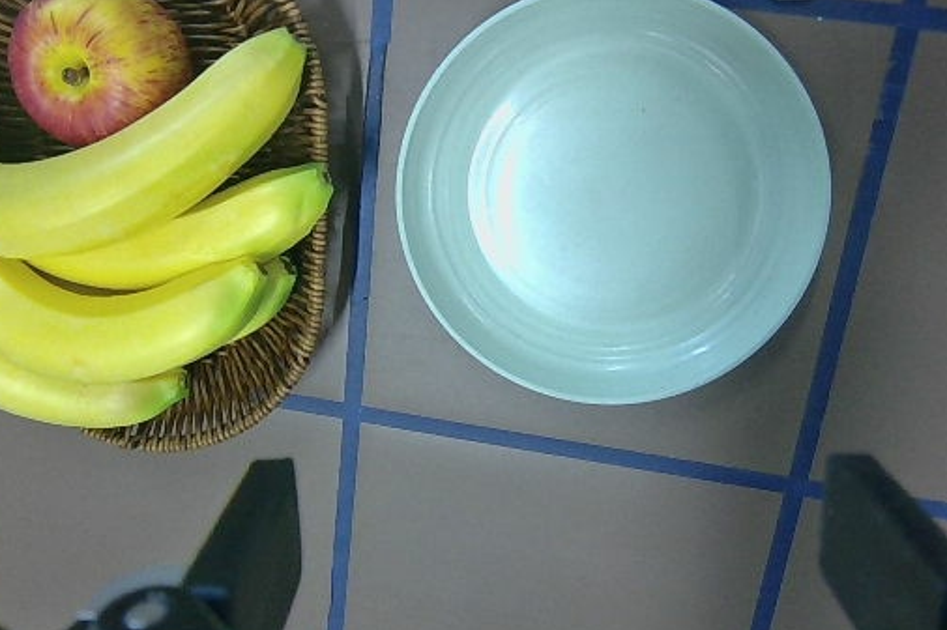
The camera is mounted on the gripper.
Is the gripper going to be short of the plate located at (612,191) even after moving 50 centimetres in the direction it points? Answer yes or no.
No

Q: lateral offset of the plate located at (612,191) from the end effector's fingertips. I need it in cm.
right: 3.8

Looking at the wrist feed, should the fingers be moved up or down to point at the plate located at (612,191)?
up

